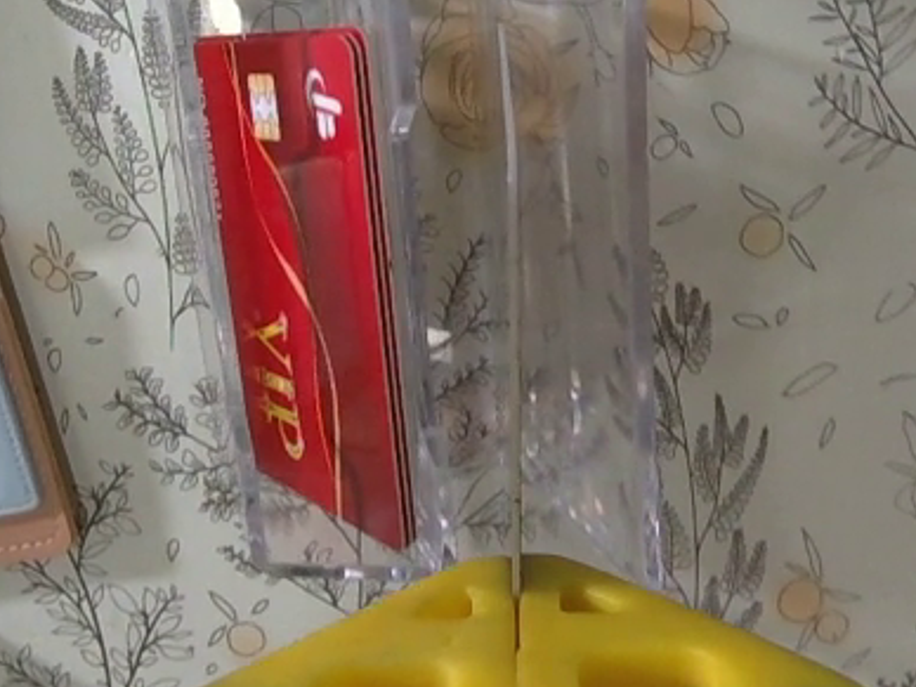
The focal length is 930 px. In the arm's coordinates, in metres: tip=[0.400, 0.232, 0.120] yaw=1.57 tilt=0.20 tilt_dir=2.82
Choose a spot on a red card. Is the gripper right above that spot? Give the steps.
Red card: pixel (284, 95)
Going straight down, the gripper lands at: (476, 315)
Gap right in the image ≈ -0.031 m
Gap up in the image ≈ 0.045 m
Image right, in the arm's axes = (cos(yaw), sin(yaw)) = (cos(1.57), sin(1.57)) = (0.001, 1.000)
Image up, in the arm's axes = (-sin(yaw), cos(yaw)) = (-1.000, 0.001)
Move = gap right × image right + gap up × image up = -0.031 × (0.001, 1.000) + 0.045 × (-1.000, 0.001) = (-0.045, -0.031) m
Target = tip + move = (0.400, 0.232) + (-0.045, -0.031) = (0.355, 0.201) m
Length of the move = √((-0.045)² + (-0.031)²) = 0.055 m
Lined up (within 0.02 m)? 0.055 ≥ 0.02, so no
